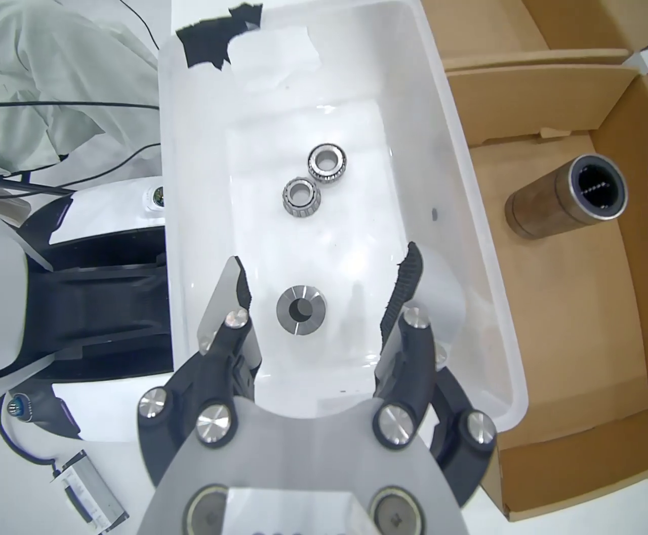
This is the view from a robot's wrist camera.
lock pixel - Not found.
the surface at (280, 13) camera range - 16.4cm.
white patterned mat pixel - Not in this picture.
